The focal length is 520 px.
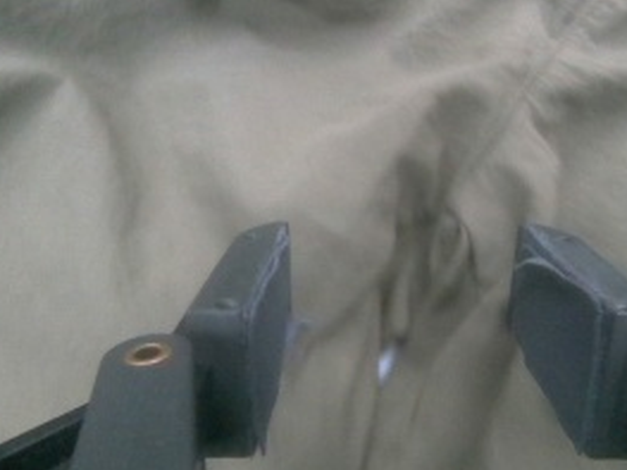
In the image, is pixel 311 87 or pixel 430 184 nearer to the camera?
pixel 430 184

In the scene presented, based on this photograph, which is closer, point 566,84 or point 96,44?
point 566,84

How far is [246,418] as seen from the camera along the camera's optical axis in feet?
0.240

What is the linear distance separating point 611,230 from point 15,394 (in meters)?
0.154

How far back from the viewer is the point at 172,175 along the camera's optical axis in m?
0.148

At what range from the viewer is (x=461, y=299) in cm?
12.1

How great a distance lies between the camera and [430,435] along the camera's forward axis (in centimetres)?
11.7

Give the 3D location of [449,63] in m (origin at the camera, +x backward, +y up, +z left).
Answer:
(-0.147, 0.050, -0.040)

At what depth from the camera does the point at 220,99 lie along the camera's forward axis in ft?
0.522

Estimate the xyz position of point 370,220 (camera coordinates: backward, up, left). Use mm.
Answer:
(-127, 4, -14)

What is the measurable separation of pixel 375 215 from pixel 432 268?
1.9cm

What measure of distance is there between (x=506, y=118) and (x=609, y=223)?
0.041 metres

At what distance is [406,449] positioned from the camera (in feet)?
0.387

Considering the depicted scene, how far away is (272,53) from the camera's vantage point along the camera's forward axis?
0.164m

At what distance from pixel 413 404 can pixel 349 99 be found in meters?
0.085

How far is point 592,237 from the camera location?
0.132 m

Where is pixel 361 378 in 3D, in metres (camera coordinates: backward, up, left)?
(-0.124, -0.034, -0.012)

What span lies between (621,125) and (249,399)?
5.09 inches

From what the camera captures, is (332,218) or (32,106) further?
(32,106)

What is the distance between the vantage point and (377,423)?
0.403 feet

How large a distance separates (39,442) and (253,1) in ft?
0.474
